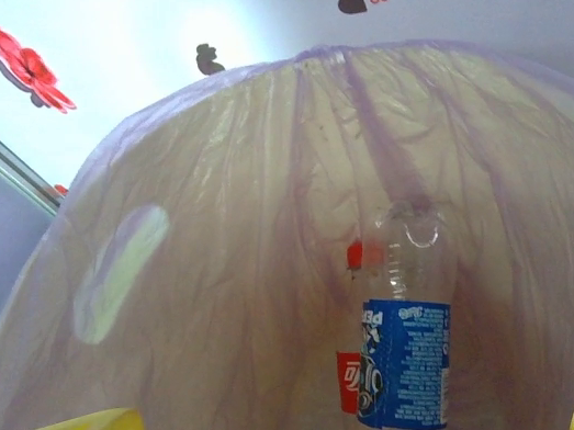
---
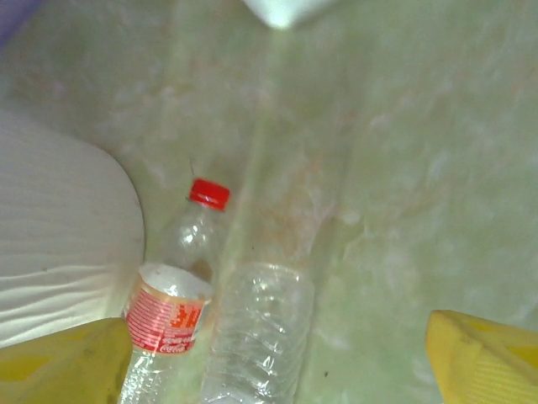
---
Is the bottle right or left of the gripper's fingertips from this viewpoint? left
